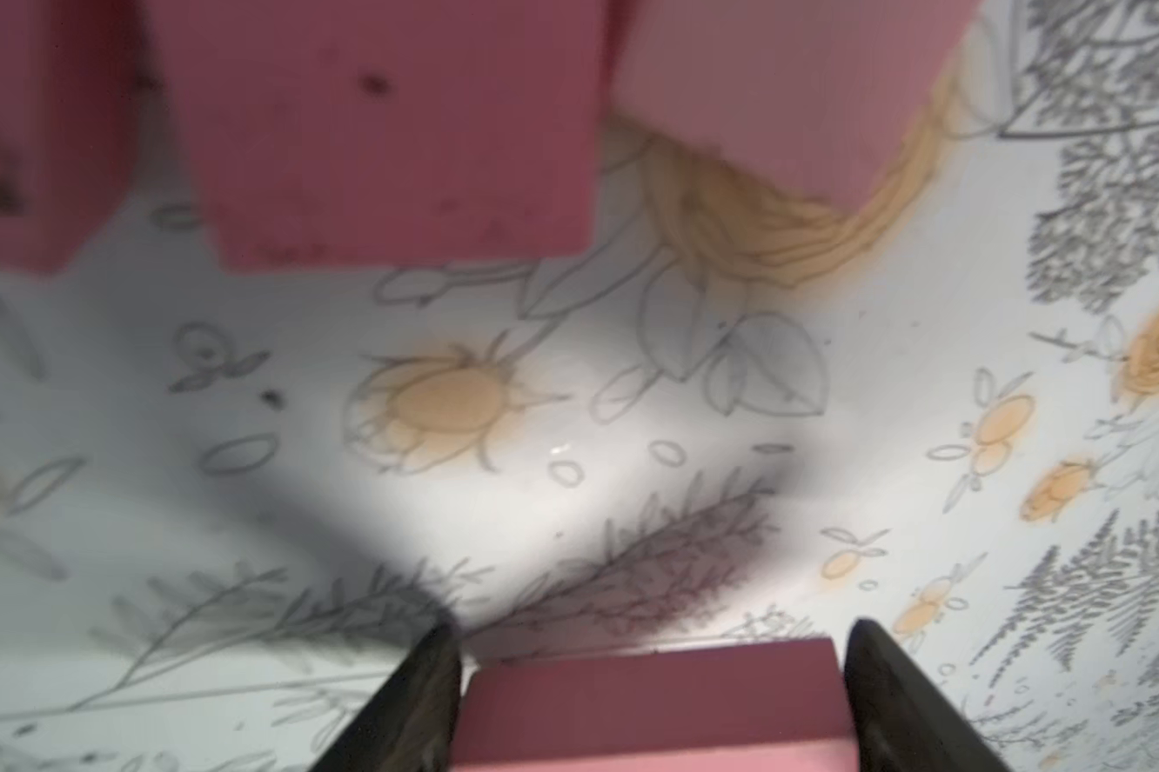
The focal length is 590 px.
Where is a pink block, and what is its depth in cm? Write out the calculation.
Pixel: (691, 745)
Edges: (452, 767), (854, 738)
Size in pixels = sqrt((854 - 452)**2 + (767 - 738)**2) = 403 px
True size ~ 6.0 cm
Depth = focal length * true size / size in pixels = 590 * 6.0 / 403 = 8.8 cm
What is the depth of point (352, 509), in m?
0.075
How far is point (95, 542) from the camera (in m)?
0.066
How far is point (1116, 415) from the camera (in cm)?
12.7
